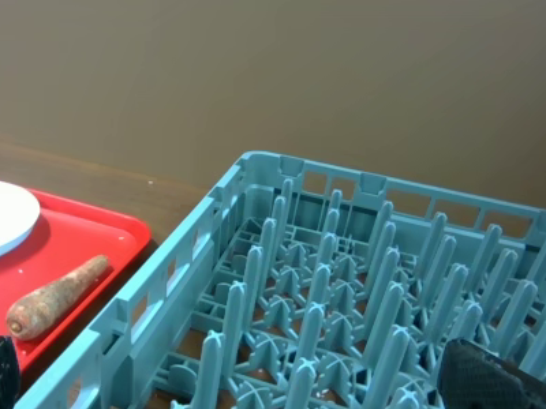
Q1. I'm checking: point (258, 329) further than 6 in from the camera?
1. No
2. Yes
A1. 2

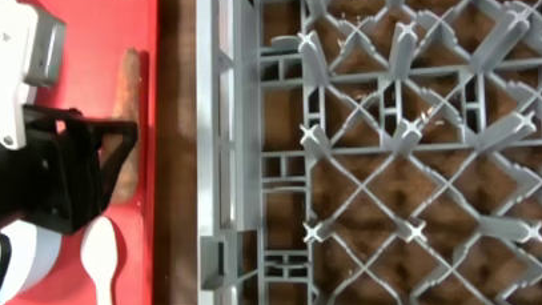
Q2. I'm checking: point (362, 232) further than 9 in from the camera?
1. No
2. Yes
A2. 2

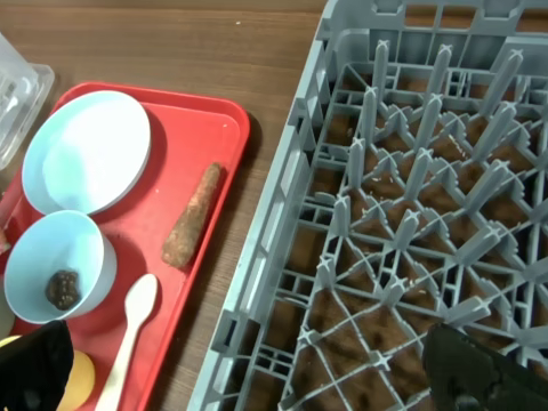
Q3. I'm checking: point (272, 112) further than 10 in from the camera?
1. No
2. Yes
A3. 2

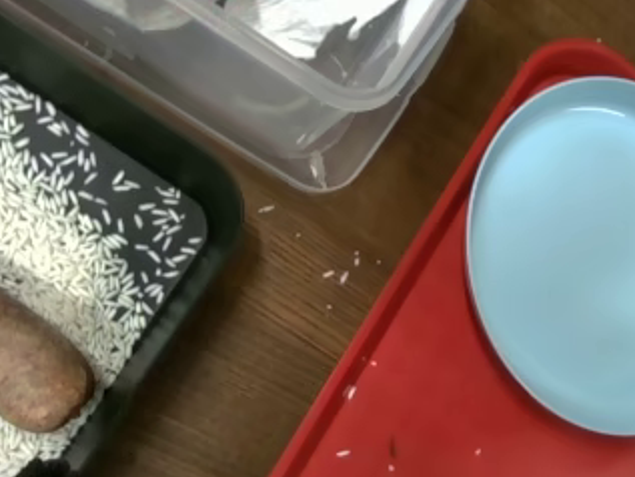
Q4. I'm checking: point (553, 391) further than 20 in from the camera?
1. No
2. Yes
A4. 1

